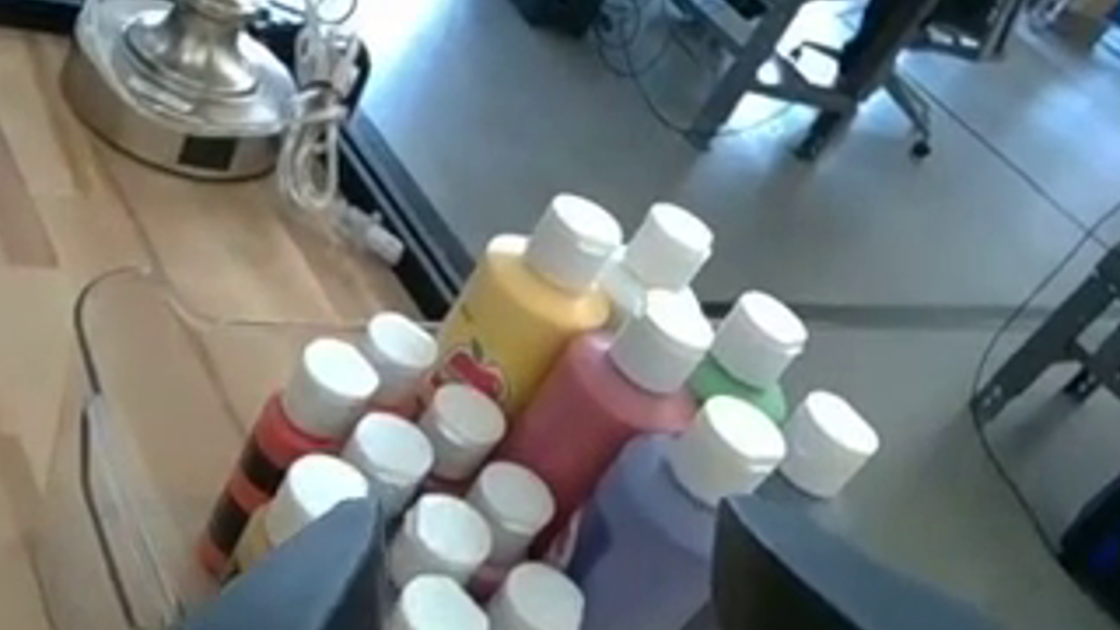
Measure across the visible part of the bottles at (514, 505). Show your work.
True span ≈ 2.9 cm
Edges: (497, 465), (531, 545)
Span in pixels = sqrt((531 - 497)^2 + (545 - 465)^2) = 87 px
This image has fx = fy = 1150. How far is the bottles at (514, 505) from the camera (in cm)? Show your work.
Depth = focal length * true span / span in pixels = 1150 * 2.9 / 87 = 38.3 cm
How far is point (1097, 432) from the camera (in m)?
3.069
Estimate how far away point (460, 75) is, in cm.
302.3
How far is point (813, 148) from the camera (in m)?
3.853
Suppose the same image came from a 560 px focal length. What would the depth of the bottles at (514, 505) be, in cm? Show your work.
Depth = focal length * true span / span in pixels = 560 * 2.9 / 87 = 18.7 cm
